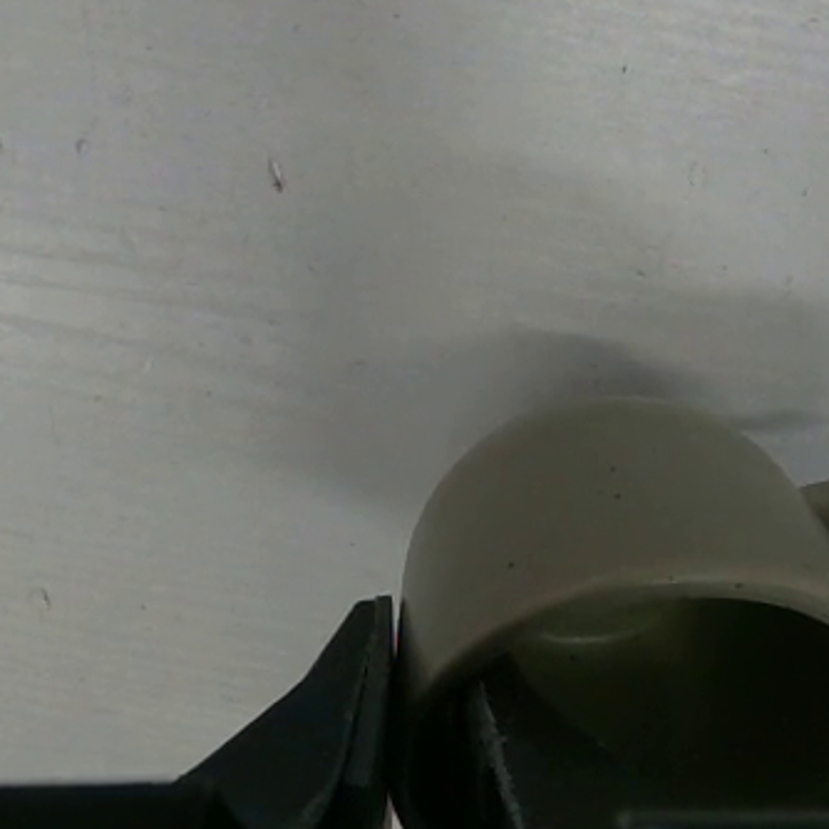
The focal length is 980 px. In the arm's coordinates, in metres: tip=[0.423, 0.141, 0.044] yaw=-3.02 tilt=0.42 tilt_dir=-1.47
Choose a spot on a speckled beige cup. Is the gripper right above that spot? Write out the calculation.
Speckled beige cup: pixel (616, 544)
Going straight down, the gripper lands at: (420, 576)
Offset right in the image: about 0.022 m
Offset up in the image: about 0.028 m
Image right, in the arm's axes = (cos(yaw), sin(yaw)) = (cos(-3.02), sin(-3.02)) = (-0.993, -0.121)
Image up, in the arm's axes = (-sin(yaw), cos(yaw)) = (0.121, -0.993)
Move = offset right * image right + offset up * image up = 0.022 * (-0.993, -0.121) + 0.028 * (0.121, -0.993) = (-0.018, -0.030) m
New position = tip + move = (0.423, 0.141) + (-0.018, -0.030) = (0.405, 0.111) m
Distance to move = sqrt((-0.018)^2 + (-0.030)^2) = 0.035 m
Lined up (within 0.02 m)? 0.035 >= 0.02, so no
